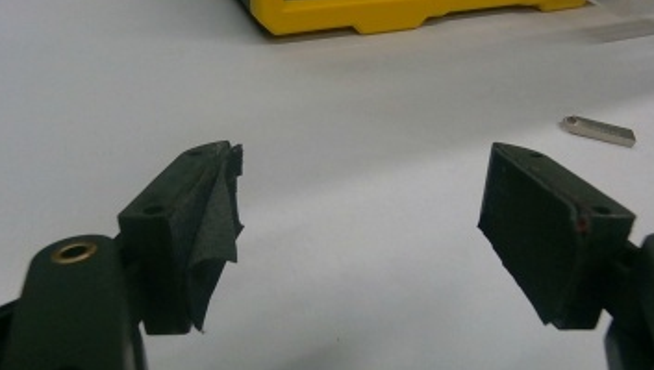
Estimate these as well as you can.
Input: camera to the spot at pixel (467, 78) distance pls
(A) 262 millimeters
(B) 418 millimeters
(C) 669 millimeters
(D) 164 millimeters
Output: A
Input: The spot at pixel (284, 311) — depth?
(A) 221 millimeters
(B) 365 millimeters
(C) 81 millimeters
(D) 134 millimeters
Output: D
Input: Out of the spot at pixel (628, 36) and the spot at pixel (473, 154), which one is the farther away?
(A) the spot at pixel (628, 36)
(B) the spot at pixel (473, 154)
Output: A
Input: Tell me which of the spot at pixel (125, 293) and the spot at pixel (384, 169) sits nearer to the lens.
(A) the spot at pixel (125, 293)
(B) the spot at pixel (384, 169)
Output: A
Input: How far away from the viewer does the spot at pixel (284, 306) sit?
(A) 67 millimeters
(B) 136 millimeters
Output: B
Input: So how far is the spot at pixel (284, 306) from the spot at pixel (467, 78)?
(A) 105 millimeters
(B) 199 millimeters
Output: B
